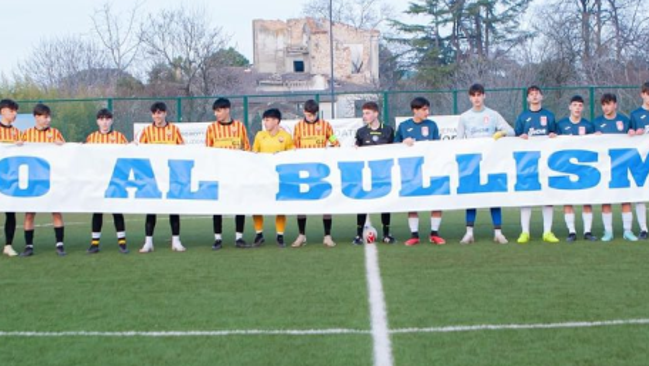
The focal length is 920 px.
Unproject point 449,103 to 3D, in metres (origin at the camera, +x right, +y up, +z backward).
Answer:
(3.98, 2.55, -29.16)

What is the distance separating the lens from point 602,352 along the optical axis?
19.9ft

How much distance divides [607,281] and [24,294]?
5.48m

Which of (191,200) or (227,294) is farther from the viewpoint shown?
(191,200)

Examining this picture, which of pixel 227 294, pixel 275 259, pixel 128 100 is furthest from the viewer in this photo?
pixel 128 100

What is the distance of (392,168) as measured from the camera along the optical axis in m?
11.7

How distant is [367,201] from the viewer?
1166 centimetres

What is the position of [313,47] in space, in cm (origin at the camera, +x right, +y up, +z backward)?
(-85, 1081, -7308)

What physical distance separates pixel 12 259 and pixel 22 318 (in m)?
3.81

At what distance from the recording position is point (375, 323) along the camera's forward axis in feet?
23.2

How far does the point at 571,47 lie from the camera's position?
46.7 metres

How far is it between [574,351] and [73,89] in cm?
4465

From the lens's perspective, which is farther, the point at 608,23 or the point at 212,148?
the point at 608,23

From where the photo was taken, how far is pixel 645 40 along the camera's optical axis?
144 ft

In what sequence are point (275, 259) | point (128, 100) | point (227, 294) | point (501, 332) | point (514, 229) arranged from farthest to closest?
point (128, 100), point (514, 229), point (275, 259), point (227, 294), point (501, 332)

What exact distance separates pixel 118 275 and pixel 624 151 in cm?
647

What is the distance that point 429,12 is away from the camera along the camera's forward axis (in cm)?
5347

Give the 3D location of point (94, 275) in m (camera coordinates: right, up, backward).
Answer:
(-2.43, -0.97, -9.88)

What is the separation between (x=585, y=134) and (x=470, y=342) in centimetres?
622

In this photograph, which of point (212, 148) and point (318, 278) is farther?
point (212, 148)

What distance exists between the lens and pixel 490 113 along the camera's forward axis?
40.3 feet

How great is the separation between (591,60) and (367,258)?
121 feet

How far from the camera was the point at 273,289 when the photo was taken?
865 centimetres
